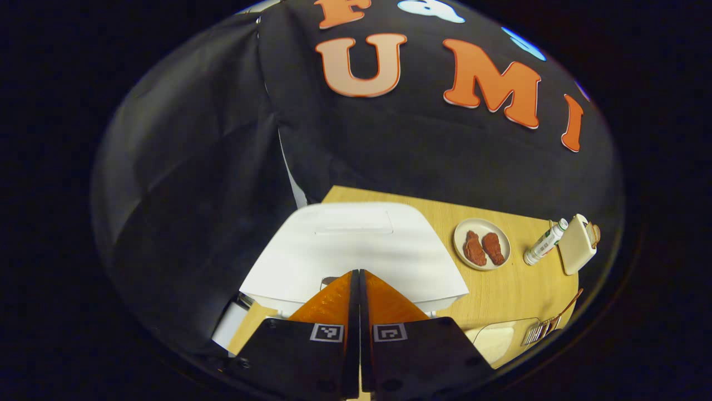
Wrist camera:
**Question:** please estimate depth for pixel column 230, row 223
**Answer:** About 59.0 cm from the camera.

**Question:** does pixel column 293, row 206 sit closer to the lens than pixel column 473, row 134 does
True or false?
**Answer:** false

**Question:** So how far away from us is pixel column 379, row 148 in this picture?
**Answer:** Estimated at 63.4 cm.

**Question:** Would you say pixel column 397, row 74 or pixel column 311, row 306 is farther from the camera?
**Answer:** The more distant is pixel column 397, row 74.

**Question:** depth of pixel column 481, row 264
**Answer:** I'd say 36.3 cm.

